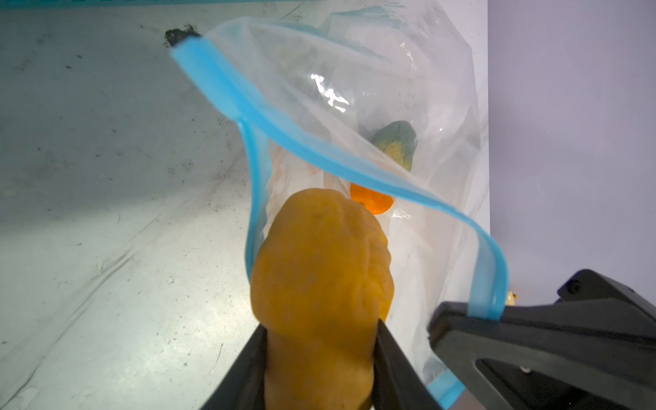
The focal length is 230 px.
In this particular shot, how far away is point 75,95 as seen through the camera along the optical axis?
0.12 m

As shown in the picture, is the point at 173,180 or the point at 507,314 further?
the point at 173,180

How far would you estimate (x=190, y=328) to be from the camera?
164 mm

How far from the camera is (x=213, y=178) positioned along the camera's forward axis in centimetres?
16.6

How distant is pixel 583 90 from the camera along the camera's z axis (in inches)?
17.42

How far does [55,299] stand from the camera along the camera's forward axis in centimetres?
12.2

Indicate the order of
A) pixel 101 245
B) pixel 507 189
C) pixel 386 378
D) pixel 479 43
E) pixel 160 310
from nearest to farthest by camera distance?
pixel 386 378
pixel 101 245
pixel 160 310
pixel 479 43
pixel 507 189

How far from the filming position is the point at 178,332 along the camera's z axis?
15.9cm

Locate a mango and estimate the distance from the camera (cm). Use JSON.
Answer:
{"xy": [320, 255], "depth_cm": 7.4}

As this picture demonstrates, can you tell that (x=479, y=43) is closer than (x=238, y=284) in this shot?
No

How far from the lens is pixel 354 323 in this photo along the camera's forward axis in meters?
0.07

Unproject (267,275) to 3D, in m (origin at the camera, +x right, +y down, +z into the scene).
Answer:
(-0.018, 0.022, 0.075)

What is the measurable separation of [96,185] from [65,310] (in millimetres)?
65

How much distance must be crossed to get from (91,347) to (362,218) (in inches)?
6.70

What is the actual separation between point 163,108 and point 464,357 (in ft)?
0.66

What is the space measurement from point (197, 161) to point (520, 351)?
190 mm

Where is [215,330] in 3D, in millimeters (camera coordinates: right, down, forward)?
(-81, 91, 174)

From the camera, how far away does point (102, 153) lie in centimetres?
12.9
